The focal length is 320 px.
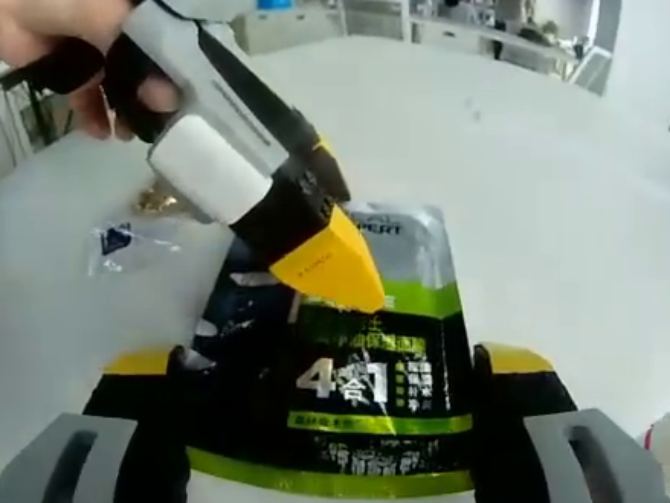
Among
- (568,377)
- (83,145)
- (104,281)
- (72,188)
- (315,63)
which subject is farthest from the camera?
(315,63)

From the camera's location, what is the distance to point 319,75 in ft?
1.387

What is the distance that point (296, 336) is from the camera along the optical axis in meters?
0.126

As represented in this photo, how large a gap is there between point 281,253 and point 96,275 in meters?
0.128

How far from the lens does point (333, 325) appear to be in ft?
0.426

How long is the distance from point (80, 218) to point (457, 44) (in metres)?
2.219

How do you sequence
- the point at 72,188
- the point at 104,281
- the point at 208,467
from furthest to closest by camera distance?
1. the point at 72,188
2. the point at 104,281
3. the point at 208,467

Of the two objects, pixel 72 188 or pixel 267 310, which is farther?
pixel 72 188

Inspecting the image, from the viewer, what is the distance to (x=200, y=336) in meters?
0.125

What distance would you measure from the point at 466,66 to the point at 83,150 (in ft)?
2.252

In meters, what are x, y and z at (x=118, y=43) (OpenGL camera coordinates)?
(-0.065, 0.059, -0.065)

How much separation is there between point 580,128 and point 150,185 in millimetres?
521

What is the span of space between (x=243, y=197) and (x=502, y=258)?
144 millimetres

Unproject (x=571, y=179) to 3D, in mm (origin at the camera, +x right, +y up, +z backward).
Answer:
(217, 58, -233)

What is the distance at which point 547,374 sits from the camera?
8.0cm

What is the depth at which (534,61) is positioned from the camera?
8.405 feet

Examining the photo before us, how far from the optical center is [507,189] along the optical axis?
8.46 inches

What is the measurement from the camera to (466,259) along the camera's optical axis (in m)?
0.165

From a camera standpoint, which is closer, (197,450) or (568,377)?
(197,450)

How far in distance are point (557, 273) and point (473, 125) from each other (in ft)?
0.687

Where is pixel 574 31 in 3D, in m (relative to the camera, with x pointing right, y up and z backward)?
(3.401, 2.894, -2.761)

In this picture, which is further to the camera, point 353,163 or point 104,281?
point 353,163

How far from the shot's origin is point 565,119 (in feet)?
1.174
